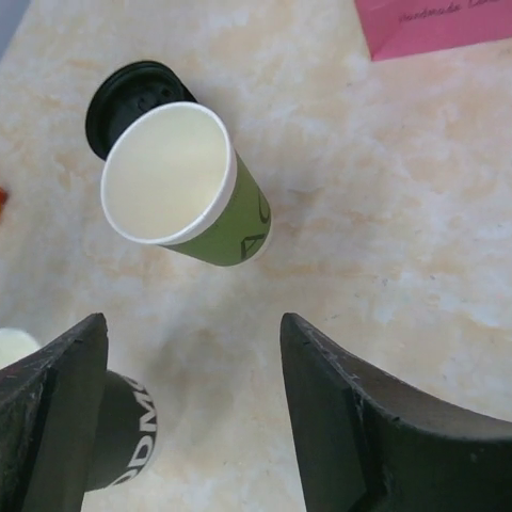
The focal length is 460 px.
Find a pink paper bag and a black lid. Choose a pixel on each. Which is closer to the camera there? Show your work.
Pink paper bag: at (411, 27), depth ≈ 30.9 cm
Black lid: at (144, 85), depth ≈ 38.9 cm
Compare the depths: 30.9 < 38.9
Closer to the camera: pink paper bag
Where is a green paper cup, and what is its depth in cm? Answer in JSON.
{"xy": [185, 203], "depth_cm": 30.4}
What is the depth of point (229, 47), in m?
0.416
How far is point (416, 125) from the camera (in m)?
0.318
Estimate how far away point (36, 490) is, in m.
0.084
